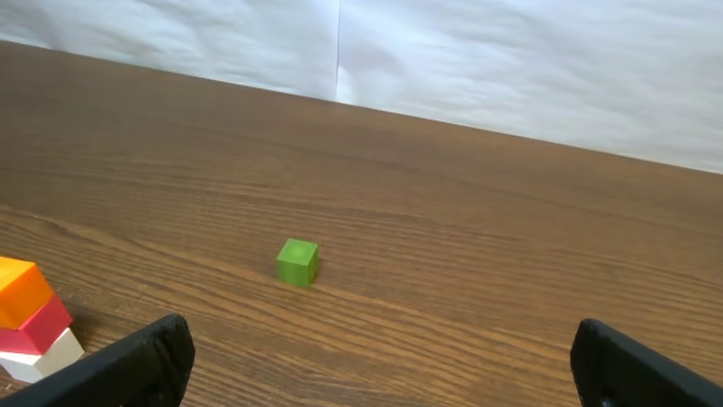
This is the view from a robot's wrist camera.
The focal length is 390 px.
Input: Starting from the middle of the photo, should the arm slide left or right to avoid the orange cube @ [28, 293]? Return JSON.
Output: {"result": "right"}
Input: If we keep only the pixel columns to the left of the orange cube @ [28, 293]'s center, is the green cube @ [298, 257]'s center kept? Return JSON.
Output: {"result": "no"}
